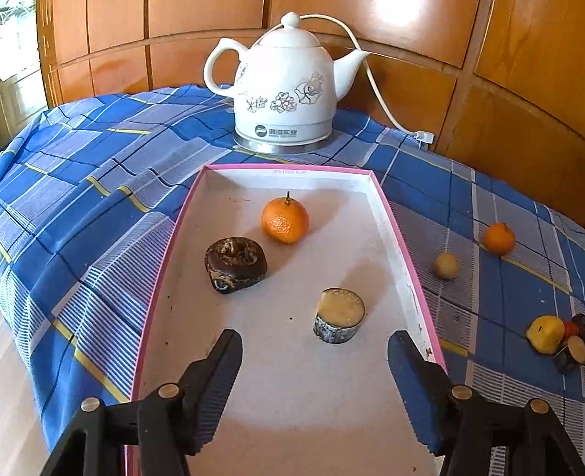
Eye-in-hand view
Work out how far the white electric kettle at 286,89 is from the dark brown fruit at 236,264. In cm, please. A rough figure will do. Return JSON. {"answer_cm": 24}
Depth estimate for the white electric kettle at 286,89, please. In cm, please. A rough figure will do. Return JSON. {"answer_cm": 32}
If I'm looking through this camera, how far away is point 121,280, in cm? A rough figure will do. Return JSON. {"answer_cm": 20}
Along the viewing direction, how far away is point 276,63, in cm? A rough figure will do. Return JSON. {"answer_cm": 31}
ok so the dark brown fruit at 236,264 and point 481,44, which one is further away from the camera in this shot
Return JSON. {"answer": "point 481,44"}
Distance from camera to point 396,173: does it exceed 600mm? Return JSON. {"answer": false}
